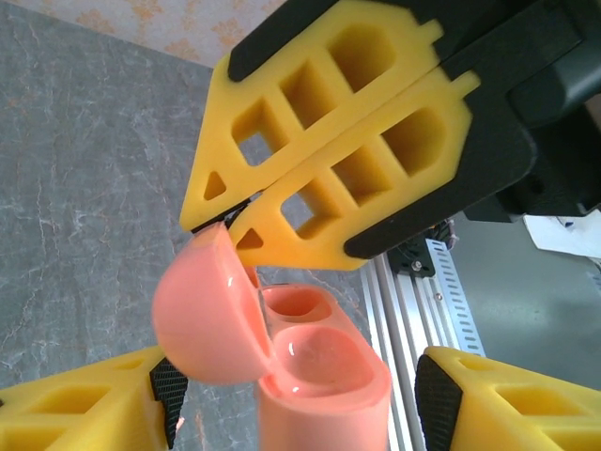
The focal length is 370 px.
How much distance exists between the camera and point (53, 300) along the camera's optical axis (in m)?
0.325

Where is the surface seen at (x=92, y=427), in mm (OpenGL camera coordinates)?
(-32, -31, -57)

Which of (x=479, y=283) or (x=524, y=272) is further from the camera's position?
(x=524, y=272)

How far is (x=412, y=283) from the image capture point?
508mm

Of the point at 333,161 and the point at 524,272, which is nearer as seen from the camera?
the point at 333,161

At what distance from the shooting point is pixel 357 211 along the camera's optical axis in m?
0.074

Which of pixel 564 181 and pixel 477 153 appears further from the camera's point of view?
pixel 564 181

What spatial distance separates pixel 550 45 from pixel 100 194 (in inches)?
16.88

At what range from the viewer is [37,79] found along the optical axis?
1.530 ft

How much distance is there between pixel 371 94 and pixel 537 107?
0.029m

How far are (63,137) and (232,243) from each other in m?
0.449

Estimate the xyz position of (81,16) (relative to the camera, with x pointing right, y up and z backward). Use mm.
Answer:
(-355, 347, -605)

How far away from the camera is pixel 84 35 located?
550 mm

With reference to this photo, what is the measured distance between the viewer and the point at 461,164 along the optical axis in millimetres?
68

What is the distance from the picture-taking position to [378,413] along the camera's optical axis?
0.053m

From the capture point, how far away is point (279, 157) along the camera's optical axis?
0.074m

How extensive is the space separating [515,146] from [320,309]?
55mm

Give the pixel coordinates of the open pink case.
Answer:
(324, 377)
